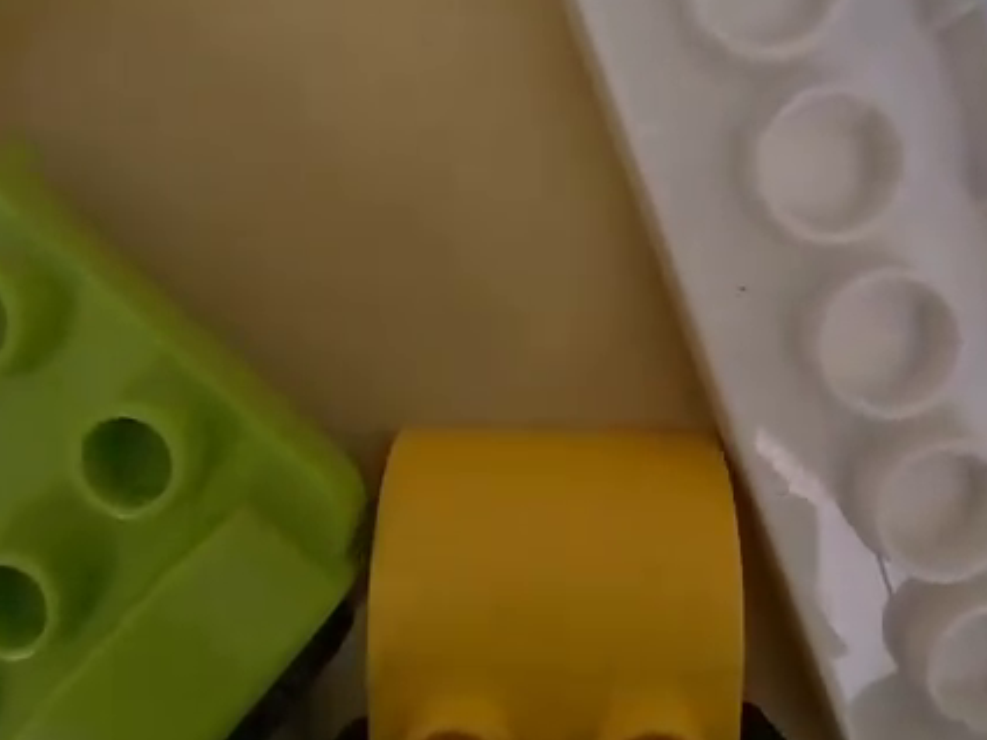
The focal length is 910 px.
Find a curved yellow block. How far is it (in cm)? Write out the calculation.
Location: (555, 613)
Edges: (368, 706), (741, 706)
Apparent size = 741 - 368 = 373 px
True size ≈ 3.1 cm
Depth = focal length · true size / apparent size = 910 · 3.1 / 373 = 7.6 cm
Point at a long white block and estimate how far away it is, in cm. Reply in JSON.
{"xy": [878, 343], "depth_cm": 7.7}
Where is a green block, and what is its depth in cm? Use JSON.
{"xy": [66, 538], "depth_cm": 7.3}
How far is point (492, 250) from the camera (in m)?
0.089
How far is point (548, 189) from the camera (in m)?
0.088
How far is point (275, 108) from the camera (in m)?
0.087
